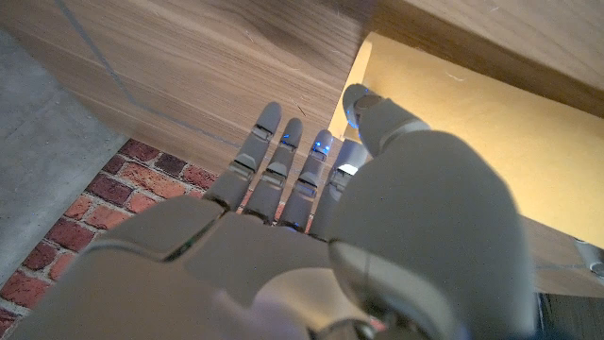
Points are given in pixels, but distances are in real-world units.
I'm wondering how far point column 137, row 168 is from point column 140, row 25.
53.1 cm

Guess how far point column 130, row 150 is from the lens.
69.0 cm

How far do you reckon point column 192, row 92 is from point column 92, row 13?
14.7 cm

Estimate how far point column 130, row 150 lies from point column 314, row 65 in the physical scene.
73.3 cm

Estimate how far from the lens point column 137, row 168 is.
67.9 cm

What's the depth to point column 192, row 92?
37.4 cm

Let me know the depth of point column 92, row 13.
29.7 cm

